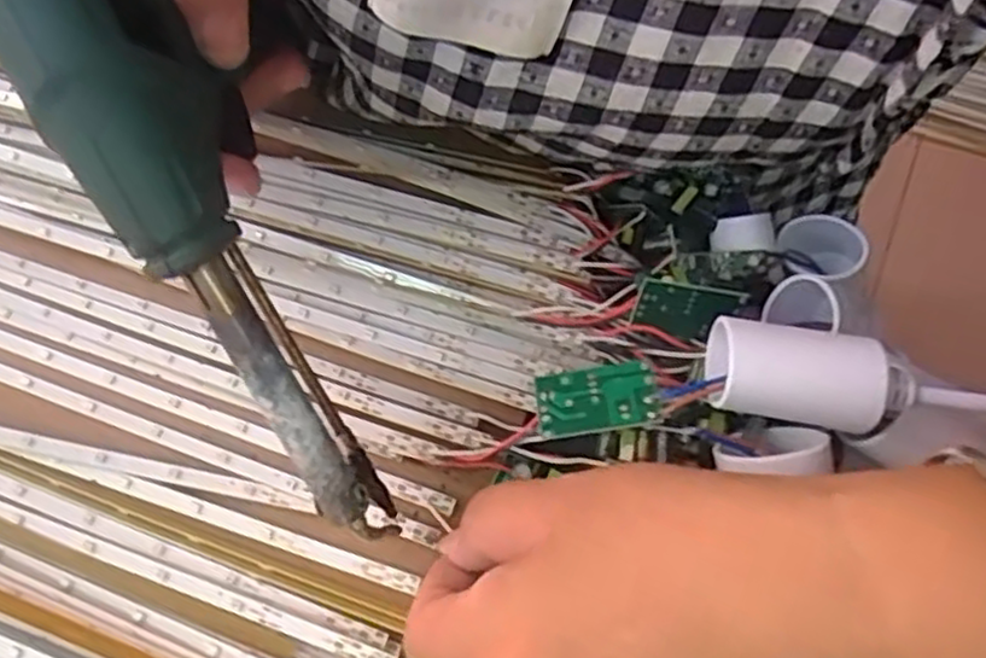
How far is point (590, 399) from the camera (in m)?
0.242
